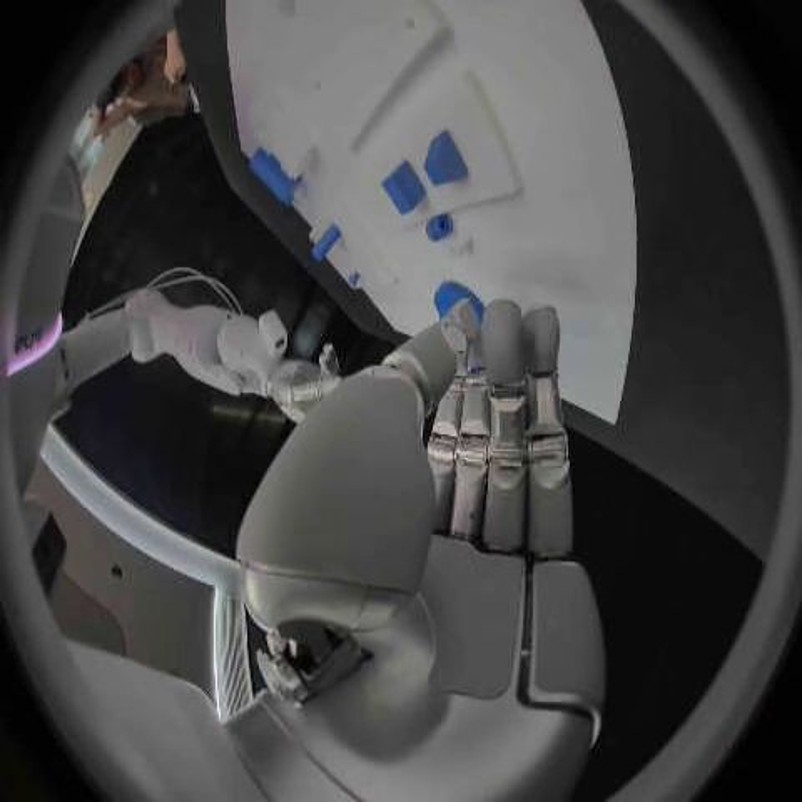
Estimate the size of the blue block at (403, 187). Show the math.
Physical span ≈ 2.2 cm
Endpoints: (394, 171), (416, 207)
Span in the image = √((416 − 394)² + (207 − 171)²) = 42 px
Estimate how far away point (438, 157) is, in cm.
7.9
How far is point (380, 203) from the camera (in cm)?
15.9
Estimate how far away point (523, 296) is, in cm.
14.0
